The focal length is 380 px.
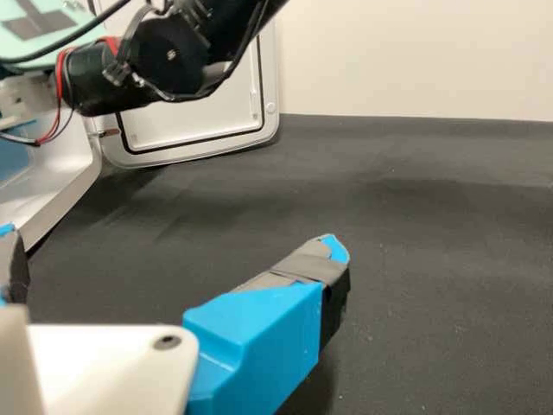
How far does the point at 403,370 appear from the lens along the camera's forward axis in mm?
242

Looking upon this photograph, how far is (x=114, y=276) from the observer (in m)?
0.341

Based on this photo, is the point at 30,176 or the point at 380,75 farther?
the point at 380,75

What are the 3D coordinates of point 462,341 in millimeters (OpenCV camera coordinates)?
(125, 88, 260)

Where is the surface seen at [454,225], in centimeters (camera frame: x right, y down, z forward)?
(18.0, 1.6, 38.9)

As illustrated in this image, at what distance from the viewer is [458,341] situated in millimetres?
261

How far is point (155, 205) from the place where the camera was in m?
0.458

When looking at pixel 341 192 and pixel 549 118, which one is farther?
pixel 549 118

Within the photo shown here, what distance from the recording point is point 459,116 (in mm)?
692

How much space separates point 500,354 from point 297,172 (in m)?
0.331

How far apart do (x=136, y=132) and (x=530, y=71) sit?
24.48 inches

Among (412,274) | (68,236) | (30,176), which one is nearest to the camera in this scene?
(412,274)

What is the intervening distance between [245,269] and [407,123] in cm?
48.4

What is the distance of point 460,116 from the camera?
692 millimetres

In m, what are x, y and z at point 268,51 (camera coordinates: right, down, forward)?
(-0.009, -0.230, 0.568)

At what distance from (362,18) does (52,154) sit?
52.8 cm

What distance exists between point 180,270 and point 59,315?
0.315ft

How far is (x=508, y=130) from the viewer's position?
2.092 ft

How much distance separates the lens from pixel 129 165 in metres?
0.537

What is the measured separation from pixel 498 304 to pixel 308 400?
0.537 ft

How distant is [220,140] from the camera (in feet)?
1.922

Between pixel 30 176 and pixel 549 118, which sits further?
pixel 549 118

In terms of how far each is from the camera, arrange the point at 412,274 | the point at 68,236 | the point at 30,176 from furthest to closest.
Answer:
the point at 30,176 > the point at 68,236 > the point at 412,274
